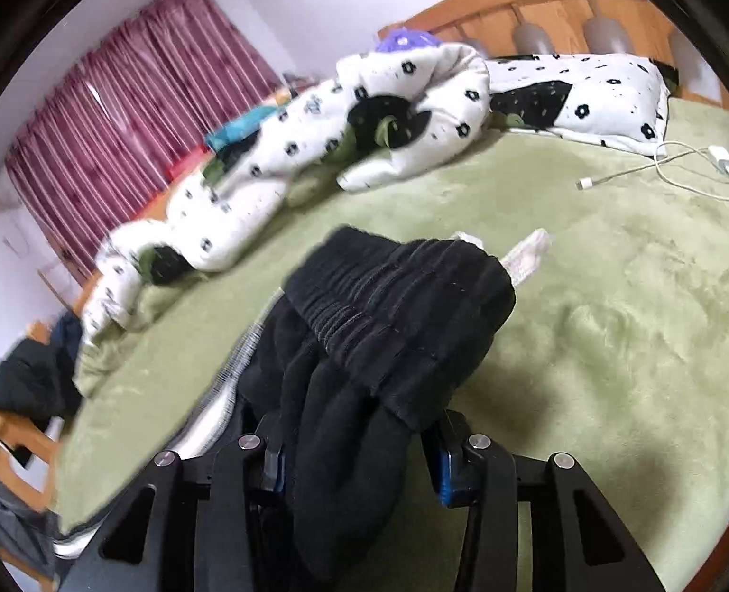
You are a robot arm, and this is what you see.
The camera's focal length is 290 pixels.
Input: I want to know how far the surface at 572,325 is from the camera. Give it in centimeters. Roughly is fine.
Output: Approx. 15 centimeters
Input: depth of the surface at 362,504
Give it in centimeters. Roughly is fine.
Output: Approx. 7 centimeters
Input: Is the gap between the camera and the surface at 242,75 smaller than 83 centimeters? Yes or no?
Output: No
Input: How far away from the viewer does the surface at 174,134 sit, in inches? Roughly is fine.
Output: Approx. 64 inches
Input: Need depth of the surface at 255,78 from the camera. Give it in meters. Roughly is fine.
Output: Approx. 1.73 meters
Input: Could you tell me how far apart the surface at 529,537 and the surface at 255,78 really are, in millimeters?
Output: Approx. 2644 millimeters
